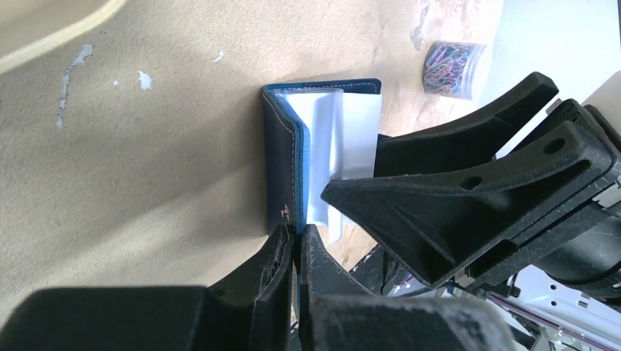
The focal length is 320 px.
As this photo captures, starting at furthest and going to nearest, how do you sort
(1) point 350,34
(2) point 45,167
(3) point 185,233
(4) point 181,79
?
(1) point 350,34 > (3) point 185,233 > (4) point 181,79 > (2) point 45,167

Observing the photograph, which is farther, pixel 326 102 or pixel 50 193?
pixel 326 102

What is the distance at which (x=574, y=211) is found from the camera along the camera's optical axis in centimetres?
12.3

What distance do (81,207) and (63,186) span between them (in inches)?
0.43

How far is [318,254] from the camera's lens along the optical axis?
3.99 inches

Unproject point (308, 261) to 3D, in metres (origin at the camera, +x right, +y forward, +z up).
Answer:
(-0.002, 0.096, -0.025)

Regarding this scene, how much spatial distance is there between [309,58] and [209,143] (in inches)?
3.37

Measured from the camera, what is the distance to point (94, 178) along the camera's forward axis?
0.122 metres

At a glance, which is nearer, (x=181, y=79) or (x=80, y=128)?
(x=80, y=128)

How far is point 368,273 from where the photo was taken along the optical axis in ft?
1.332

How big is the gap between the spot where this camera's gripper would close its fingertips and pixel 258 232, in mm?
72

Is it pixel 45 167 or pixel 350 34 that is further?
pixel 350 34

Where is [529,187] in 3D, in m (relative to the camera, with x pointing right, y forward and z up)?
(0.088, 0.128, -0.004)

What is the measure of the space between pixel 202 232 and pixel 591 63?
0.652 m

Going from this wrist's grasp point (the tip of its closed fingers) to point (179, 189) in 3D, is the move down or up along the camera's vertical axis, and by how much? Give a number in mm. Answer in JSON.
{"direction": "up", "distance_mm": 19}

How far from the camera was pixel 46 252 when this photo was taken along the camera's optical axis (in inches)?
4.61

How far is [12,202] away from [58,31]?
0.072 metres

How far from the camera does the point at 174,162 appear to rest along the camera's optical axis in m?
0.147

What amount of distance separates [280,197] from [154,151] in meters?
0.061

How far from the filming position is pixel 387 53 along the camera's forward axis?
0.272 m

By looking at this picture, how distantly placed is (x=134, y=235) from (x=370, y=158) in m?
0.133

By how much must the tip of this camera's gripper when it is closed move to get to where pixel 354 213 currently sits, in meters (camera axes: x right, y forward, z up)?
(0.030, 0.032, 0.005)

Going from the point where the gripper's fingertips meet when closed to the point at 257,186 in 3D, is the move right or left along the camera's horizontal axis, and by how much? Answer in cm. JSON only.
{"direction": "left", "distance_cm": 2.9}

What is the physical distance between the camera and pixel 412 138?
7.54 inches

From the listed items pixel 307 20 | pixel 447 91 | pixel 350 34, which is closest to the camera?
pixel 307 20

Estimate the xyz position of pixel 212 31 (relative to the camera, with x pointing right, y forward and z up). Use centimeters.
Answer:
(-4.6, 14.1, 6.6)

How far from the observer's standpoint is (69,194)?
0.385 feet
